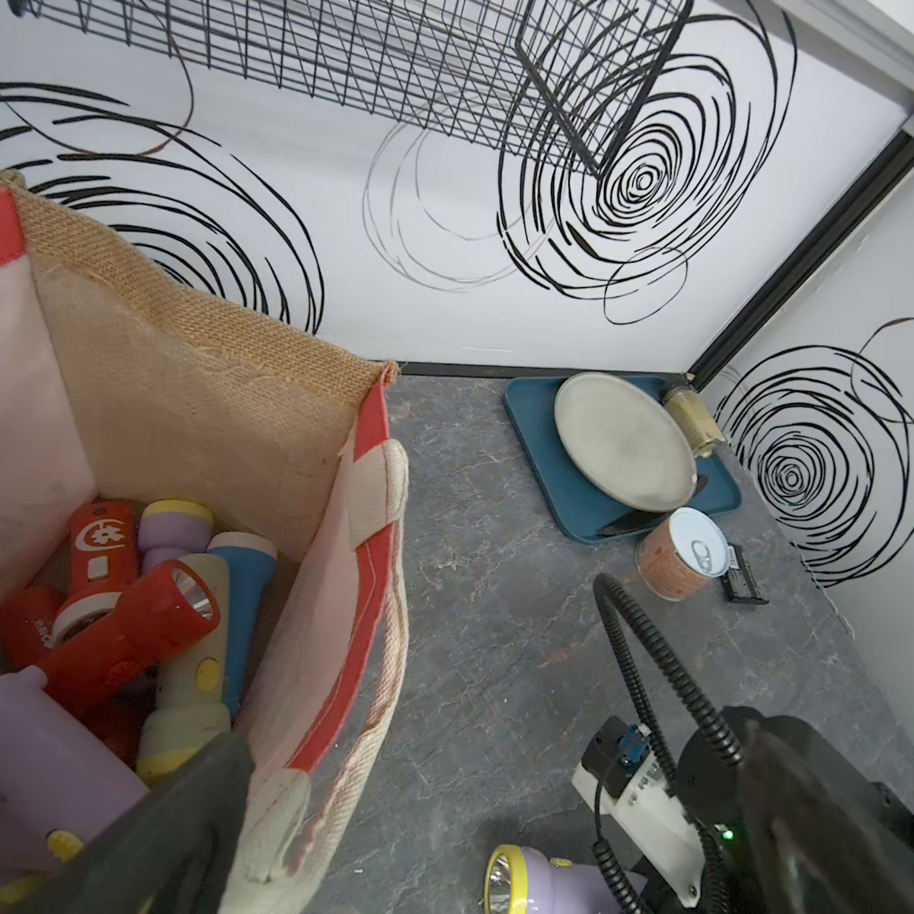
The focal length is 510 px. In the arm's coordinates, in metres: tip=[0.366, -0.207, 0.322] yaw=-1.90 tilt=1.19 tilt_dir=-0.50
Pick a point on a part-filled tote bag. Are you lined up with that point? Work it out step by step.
Part-filled tote bag: at (212, 397)
Spot straight below the gripper: (345, 839)
Offset right in the image ≈ -0.106 m
Offset up in the image ≈ 0.170 m
Image right, in the arm's axes = (cos(yaw), sin(yaw)) = (cos(-1.90), sin(-1.90)) = (-0.323, -0.946)
Image up, in the arm's axes = (-sin(yaw), cos(yaw)) = (0.946, -0.323)
Move = offset right · image right + offset up · image up = -0.106 · (-0.323, -0.946) + 0.170 · (0.946, -0.323) = (0.195, 0.045) m
Goal = tip + move = (0.366, -0.207) + (0.195, 0.045) = (0.561, -0.162) m
Distance to move = √(0.195² + 0.045²) = 0.200 m
Lined up (within 0.02 m)? 0.200 ≥ 0.02, so no
